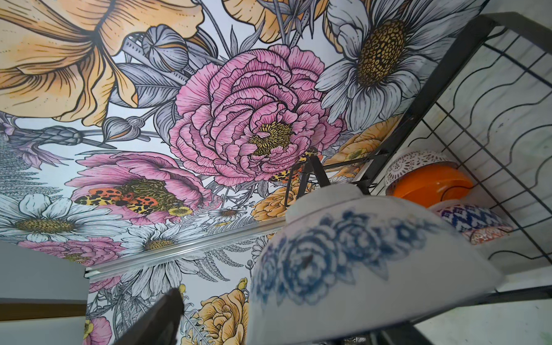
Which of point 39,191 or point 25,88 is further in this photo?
point 39,191

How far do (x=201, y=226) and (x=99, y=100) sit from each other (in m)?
0.505

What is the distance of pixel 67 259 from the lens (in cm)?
61.2

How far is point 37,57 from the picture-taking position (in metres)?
0.221

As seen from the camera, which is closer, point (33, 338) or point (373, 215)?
point (373, 215)

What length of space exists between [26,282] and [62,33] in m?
2.209

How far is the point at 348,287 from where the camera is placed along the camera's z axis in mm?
64

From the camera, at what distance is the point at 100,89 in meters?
0.263

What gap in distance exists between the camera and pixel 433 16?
1.028 ft

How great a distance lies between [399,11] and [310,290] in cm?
36.0

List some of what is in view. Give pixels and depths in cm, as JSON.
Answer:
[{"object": "patterned bowl", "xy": [474, 223], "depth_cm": 28.3}, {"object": "glossy orange bowl", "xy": [430, 186], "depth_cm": 32.5}]

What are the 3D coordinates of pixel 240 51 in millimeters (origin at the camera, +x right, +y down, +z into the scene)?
(-47, -146, 275)

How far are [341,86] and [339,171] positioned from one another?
32.8 cm

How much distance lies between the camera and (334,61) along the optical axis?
32.7 centimetres

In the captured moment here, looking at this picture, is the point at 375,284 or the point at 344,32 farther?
the point at 344,32

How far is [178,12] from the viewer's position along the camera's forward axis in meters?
0.224

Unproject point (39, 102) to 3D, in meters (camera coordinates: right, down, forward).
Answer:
(-0.296, -0.082, 0.256)

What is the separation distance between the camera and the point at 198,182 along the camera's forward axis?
1.606ft
